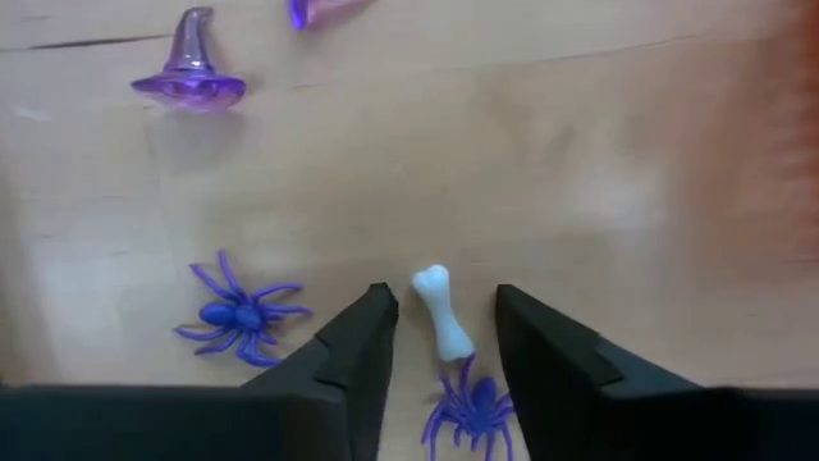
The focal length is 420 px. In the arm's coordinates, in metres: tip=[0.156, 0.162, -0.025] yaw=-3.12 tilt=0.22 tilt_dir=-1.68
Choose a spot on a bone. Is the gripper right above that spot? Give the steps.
Bone: at (442, 311)
Spot straight below the gripper: (450, 306)
Offset right in the picture ≈ -0.004 m
Offset up in the picture ≈ 0.003 m
Picture right, in the arm's axes = (cos(yaw), sin(yaw)) = (cos(-3.12), sin(-3.12)) = (-1.000, -0.022)
Picture up, in the arm's axes = (-sin(yaw), cos(yaw)) = (0.022, -1.000)
Move = offset right * picture right + offset up * picture up = -0.004 * (-1.000, -0.022) + 0.003 * (0.022, -1.000) = (0.004, -0.003) m
Goal = tip + move = (0.156, 0.162) + (0.004, -0.003) = (0.160, 0.159) m
Distance to move = sqrt(0.004^2 + (-0.003)^2) = 0.005 m
Lined up (within 0.02 m)? 0.005 < 0.02, so yes
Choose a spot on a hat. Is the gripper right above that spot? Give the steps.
Hat: at (190, 69)
Spot straight below the gripper: (450, 306)
Offset right in the picture ≈ -0.056 m
Offset up in the picture ≈ 0.056 m
Picture right, in the arm's axes = (cos(yaw), sin(yaw)) = (cos(-3.12), sin(-3.12)) = (-1.000, -0.022)
Picture up, in the arm's axes = (-sin(yaw), cos(yaw)) = (0.022, -1.000)
Move = offset right * picture right + offset up * picture up = -0.056 * (-1.000, -0.022) + 0.056 * (0.022, -1.000) = (0.057, -0.055) m
Goal = tip + move = (0.156, 0.162) + (0.057, -0.055) = (0.213, 0.107) m
Distance to move = sqrt(0.057^2 + (-0.055)^2) = 0.079 m
Lined up (within 0.02 m)? 0.079 >= 0.02, so no
